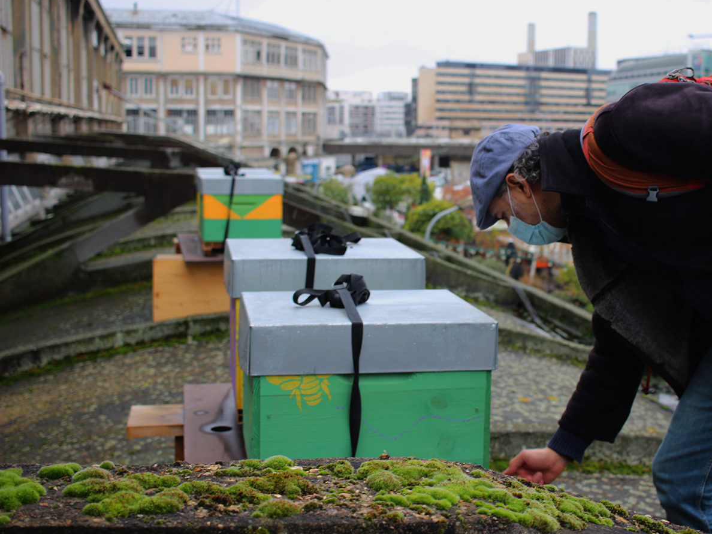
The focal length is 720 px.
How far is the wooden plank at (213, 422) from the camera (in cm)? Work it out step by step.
Edges: (213, 383), (213, 462)
True span: about 37.4 cm
Apparent span = 462 - 383 = 79 px
Depth = focal length * true span / apparent span = 720 * 37.4 / 79 = 340.9 cm
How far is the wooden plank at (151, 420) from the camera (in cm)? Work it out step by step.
Edges: (127, 422), (183, 421)
True span: about 28.6 cm
Apparent span = sqrt((183 - 127)^2 + (422 - 421)^2) = 56 px
Depth = focal length * true span / apparent span = 720 * 28.6 / 56 = 367.7 cm
